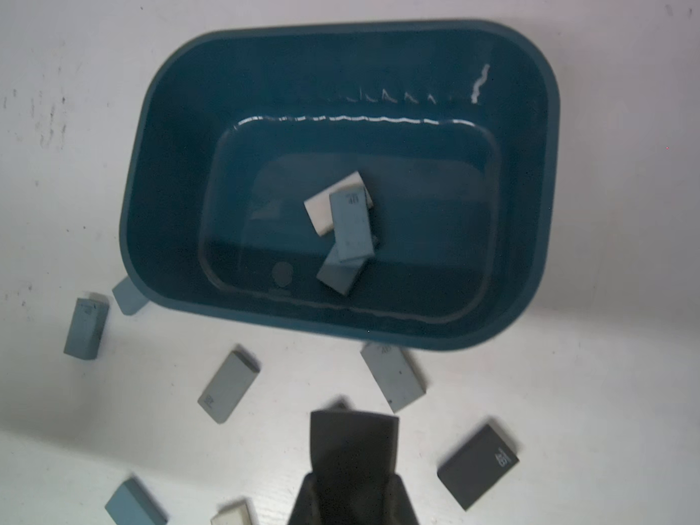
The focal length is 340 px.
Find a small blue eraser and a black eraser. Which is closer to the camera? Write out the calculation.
Small blue eraser: at (139, 519), depth ≈ 25.2 cm
Black eraser: at (485, 458), depth ≈ 20.8 cm
Compare the depths: 20.8 < 25.2
Answer: black eraser
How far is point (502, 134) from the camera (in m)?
0.222
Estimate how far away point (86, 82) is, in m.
0.319
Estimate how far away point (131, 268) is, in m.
0.205
